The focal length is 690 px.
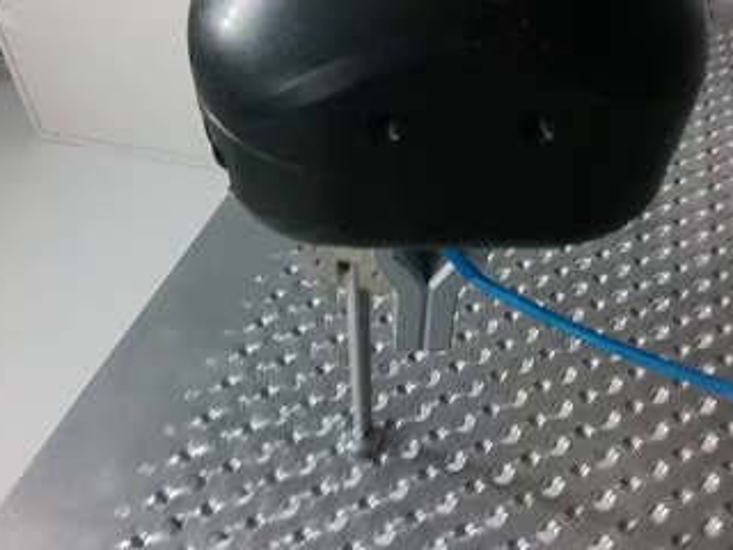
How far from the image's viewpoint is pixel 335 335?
34.7 cm

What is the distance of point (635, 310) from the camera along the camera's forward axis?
1.166 ft

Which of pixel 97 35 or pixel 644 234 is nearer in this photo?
pixel 644 234

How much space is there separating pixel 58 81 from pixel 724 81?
1443 millimetres

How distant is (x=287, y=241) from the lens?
398 mm

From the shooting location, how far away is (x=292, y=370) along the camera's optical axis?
33.1cm

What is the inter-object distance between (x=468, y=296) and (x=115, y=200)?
132.3cm

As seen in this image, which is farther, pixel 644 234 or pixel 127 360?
pixel 644 234

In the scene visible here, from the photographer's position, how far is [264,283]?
373 mm

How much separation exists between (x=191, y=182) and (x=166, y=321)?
1272 mm

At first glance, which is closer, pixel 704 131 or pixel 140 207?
pixel 704 131

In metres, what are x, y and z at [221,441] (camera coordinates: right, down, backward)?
(-0.064, 0.073, -0.303)

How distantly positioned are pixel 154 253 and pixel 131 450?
115.8cm

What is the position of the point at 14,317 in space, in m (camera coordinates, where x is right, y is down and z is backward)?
(-0.654, 0.079, -1.302)

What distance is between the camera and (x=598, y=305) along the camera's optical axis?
360 mm

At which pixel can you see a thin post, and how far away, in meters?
(365, 354), 0.259 meters

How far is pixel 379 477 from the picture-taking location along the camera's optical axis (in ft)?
0.945

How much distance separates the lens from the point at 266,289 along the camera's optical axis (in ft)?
1.211
